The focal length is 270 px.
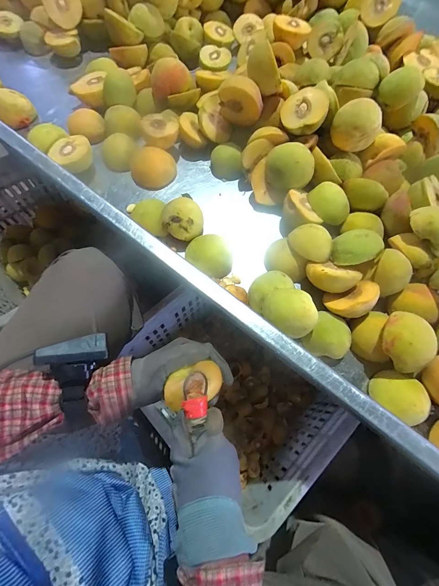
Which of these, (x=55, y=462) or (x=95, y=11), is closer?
(x=55, y=462)

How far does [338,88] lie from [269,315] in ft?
1.226

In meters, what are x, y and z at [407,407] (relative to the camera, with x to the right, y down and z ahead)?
(0.190, 0.116, 0.268)

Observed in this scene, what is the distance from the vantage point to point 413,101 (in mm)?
378

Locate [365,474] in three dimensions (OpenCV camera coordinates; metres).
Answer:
(0.351, 0.436, 0.638)

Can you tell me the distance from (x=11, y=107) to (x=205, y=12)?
40.7 centimetres

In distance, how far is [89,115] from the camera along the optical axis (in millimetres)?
410

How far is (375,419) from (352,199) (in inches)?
10.79

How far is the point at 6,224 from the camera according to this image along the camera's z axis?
2.198 feet

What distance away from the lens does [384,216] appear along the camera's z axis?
350 mm

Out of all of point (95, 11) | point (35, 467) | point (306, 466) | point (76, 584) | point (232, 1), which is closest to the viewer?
point (76, 584)

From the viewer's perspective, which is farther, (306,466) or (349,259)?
(306,466)

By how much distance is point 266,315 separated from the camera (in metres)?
0.281

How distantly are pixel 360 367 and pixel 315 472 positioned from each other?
18.8 centimetres

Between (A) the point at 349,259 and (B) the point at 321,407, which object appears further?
(B) the point at 321,407

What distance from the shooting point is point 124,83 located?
0.419 meters

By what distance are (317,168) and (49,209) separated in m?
0.678

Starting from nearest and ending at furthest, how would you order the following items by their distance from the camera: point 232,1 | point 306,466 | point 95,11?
point 306,466, point 95,11, point 232,1

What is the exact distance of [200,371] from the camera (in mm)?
296

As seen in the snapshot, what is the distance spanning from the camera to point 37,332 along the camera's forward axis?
1.004 feet

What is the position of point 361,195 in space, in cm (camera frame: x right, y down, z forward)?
(18.9, -12.9, 35.4)

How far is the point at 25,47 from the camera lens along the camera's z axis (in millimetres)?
500

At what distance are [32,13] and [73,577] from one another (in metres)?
0.837
